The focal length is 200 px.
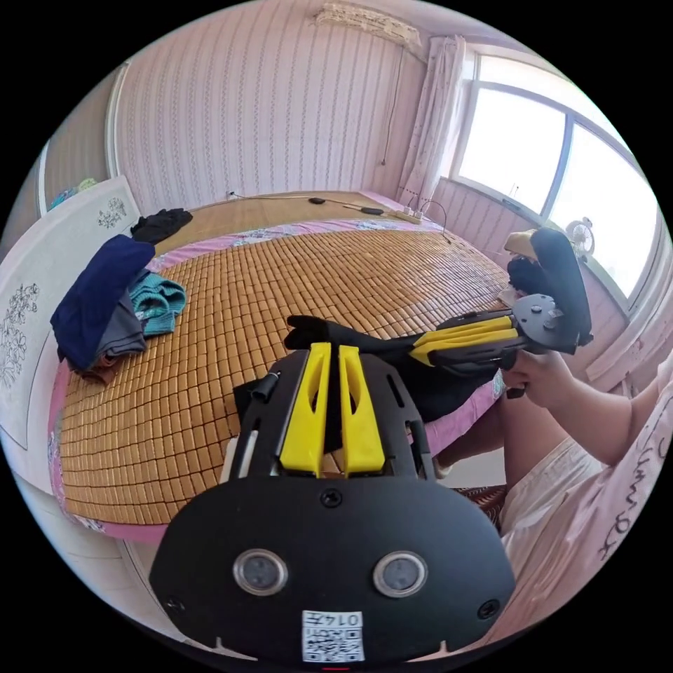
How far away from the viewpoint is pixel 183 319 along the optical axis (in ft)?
1.942

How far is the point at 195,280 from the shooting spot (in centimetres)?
73.8

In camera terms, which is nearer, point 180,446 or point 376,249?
point 180,446

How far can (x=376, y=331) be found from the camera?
2.119 ft

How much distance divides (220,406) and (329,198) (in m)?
2.259

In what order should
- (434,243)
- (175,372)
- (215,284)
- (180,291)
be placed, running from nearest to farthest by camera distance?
(175,372)
(180,291)
(215,284)
(434,243)

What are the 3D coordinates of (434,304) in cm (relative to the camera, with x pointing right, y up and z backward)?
(42.0, 17.2, -79.9)

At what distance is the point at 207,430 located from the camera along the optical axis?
1.287 ft

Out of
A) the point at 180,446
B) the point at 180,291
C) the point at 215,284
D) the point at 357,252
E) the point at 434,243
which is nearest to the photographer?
the point at 180,446

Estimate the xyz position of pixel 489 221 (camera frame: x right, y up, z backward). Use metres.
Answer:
(1.786, 1.446, -1.659)

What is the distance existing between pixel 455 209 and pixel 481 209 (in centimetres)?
38.1

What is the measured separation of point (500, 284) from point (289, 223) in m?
1.563

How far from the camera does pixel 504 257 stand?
62.90 inches

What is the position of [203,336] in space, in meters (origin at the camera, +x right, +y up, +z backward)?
(-0.447, 0.023, -0.560)

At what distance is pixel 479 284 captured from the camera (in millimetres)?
1007

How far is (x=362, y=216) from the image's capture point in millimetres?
1475

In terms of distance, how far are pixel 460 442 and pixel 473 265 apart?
1200mm

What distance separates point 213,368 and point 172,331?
0.262 meters

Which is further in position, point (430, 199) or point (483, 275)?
point (430, 199)

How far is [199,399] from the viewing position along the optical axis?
434 millimetres

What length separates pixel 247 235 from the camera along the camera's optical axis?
1.061 meters

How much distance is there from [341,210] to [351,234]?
600mm

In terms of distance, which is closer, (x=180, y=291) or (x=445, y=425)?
(x=445, y=425)
